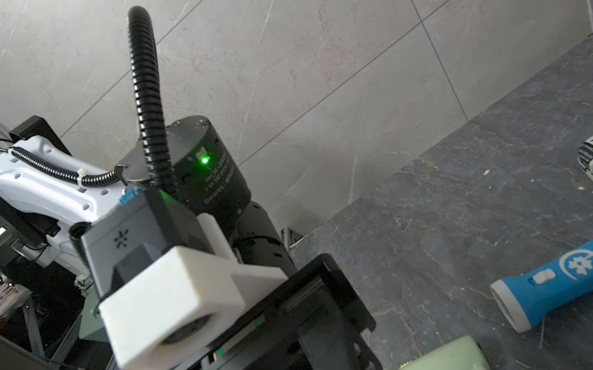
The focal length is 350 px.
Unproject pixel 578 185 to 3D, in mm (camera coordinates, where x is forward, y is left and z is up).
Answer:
(388, -334, -1)

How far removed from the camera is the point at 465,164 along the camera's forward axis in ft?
1.783

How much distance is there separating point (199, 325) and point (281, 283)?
0.066 m

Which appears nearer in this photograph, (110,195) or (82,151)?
(110,195)

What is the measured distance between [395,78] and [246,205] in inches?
20.54

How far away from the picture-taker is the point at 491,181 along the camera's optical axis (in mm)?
482

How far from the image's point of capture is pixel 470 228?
17.66 inches

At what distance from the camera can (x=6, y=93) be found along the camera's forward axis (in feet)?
2.136

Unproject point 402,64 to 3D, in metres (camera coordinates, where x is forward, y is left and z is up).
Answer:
(0.649, -0.202, 0.210)

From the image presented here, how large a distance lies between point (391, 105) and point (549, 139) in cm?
28.5

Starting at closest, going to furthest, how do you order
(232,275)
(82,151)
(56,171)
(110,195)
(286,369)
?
(232,275)
(286,369)
(110,195)
(56,171)
(82,151)

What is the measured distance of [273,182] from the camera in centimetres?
74.5

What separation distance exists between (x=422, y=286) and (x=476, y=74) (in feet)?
1.424

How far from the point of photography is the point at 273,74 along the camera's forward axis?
2.131ft

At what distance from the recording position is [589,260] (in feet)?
0.967

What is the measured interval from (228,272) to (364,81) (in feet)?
1.960

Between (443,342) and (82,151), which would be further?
(82,151)

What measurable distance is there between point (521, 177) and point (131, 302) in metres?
0.500

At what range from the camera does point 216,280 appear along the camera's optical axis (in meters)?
0.111

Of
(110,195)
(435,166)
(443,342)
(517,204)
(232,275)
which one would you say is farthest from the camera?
(435,166)

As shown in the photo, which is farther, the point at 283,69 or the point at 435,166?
the point at 283,69

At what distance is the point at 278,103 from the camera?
672 mm

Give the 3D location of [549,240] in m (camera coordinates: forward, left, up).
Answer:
(0.365, -0.282, -0.058)
